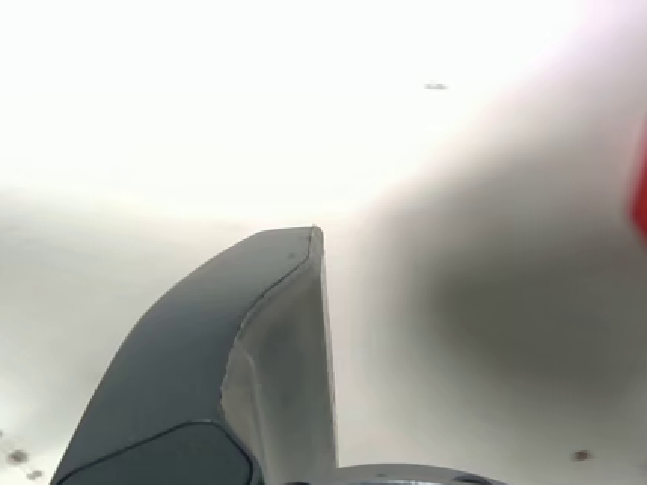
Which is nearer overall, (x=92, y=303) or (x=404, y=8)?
(x=404, y=8)

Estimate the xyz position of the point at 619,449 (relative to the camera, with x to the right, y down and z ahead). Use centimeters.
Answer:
(14.3, 10.0, 27.7)

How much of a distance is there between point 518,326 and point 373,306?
0.211 ft

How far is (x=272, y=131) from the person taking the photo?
0.791ft

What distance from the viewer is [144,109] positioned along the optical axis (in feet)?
0.808

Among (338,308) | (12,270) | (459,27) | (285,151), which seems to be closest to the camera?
(459,27)

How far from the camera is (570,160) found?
0.225 m

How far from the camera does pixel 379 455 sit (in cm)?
30.6

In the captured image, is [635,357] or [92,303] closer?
[635,357]

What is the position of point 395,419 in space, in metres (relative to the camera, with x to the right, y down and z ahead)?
(0.037, 0.090, 0.293)

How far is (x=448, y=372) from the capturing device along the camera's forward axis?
0.904 ft

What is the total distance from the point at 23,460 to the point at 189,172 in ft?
0.783

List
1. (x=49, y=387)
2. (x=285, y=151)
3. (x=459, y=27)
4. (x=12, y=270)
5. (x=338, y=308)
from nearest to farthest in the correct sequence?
(x=459, y=27) → (x=285, y=151) → (x=338, y=308) → (x=12, y=270) → (x=49, y=387)

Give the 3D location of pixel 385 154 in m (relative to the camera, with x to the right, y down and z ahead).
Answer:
(0.024, -0.035, 0.237)

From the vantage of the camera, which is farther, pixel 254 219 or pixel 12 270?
pixel 12 270

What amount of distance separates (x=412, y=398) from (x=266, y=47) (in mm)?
174

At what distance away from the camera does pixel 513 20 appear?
0.209 m

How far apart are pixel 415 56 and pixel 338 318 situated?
0.391ft

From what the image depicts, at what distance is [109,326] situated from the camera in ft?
0.983

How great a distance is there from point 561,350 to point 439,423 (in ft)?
0.233

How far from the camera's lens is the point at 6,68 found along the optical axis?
0.818 feet

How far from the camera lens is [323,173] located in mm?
245

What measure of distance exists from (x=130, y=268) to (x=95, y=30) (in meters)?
0.106
